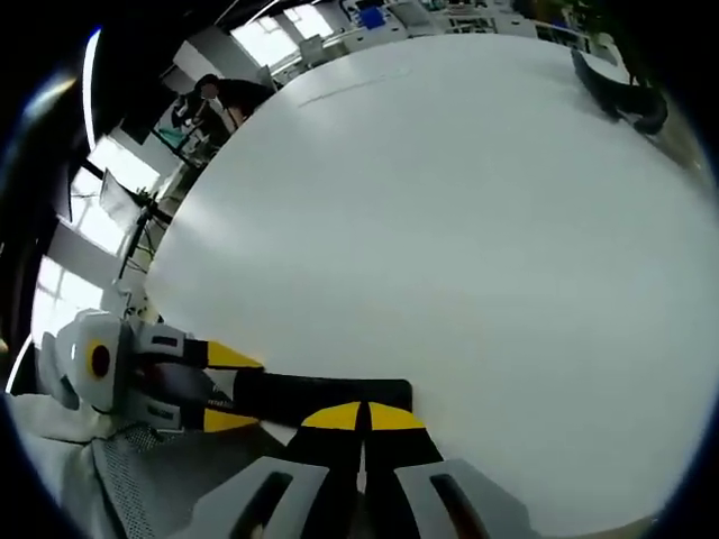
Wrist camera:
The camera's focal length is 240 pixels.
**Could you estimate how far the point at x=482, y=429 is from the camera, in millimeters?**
~105mm

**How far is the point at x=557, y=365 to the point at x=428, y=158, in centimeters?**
~20.4cm

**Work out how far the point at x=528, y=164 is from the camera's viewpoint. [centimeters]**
~14.8cm

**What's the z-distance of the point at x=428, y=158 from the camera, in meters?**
~0.197m

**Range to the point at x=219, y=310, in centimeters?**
~25.4cm

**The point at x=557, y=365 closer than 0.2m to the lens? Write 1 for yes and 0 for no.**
1

